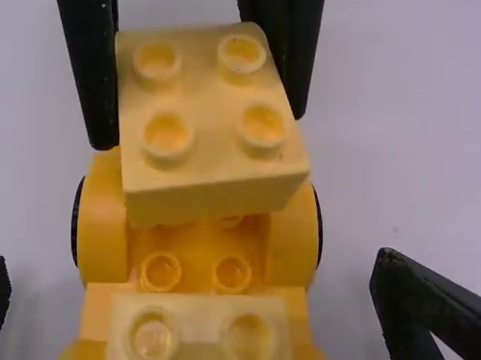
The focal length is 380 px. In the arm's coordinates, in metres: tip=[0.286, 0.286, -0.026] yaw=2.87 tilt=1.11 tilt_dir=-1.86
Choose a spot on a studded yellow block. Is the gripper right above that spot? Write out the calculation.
Studded yellow block: pixel (211, 145)
Going straight down, the gripper lands at: (189, 271)
Offset right in the picture ≈ 0.004 m
Offset up in the picture ≈ 0.009 m
Picture right, in the arm's axes = (cos(yaw), sin(yaw)) = (cos(2.87), sin(2.87)) = (-0.963, 0.268)
Picture up, in the arm's axes = (-sin(yaw), cos(yaw)) = (-0.268, -0.963)
Move = offset right * picture right + offset up * picture up = 0.004 * (-0.963, 0.268) + 0.009 * (-0.268, -0.963) = (-0.006, -0.008) m
Goal = tip + move = (0.286, 0.286) + (-0.006, -0.008) = (0.280, 0.278) m
Distance to move = sqrt((-0.006)^2 + (-0.008)^2) = 0.010 m
Lined up (within 0.02 m)? 0.010 < 0.02, so yes
